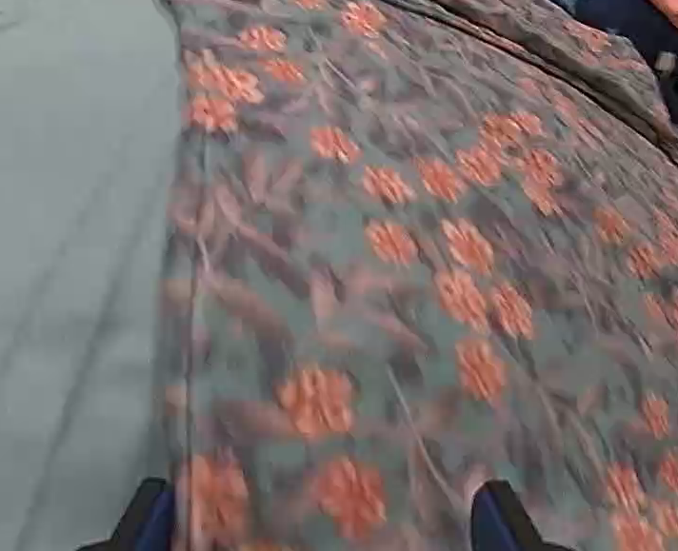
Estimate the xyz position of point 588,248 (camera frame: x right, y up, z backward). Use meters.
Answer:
(0.103, 0.013, -0.229)

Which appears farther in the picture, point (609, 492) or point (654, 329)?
point (654, 329)

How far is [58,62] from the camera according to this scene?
207mm

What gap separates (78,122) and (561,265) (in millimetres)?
180

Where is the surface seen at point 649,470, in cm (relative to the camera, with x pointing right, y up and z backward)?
(10.7, -6.3, -17.1)

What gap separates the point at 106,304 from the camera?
0.452 ft

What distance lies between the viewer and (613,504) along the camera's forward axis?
0.155 meters

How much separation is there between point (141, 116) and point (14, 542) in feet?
0.467

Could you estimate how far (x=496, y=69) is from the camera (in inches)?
12.27

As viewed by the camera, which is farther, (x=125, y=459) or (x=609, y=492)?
(x=609, y=492)

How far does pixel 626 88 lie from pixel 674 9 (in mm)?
160

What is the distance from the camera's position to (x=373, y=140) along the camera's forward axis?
207 millimetres

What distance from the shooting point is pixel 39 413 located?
11.5cm

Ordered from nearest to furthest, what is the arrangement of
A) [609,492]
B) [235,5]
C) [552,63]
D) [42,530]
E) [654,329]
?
[42,530]
[609,492]
[654,329]
[235,5]
[552,63]

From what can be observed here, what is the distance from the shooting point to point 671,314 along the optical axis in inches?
9.42

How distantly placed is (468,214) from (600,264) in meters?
0.071

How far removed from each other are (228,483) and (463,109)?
196 mm

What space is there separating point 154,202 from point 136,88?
6.3 centimetres

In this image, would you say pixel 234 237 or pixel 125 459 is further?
pixel 234 237

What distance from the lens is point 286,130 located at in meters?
0.196

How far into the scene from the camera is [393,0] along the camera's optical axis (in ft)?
1.021

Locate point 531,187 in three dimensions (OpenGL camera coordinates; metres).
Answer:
(0.080, 0.038, -0.234)

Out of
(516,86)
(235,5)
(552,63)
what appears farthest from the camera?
(552,63)
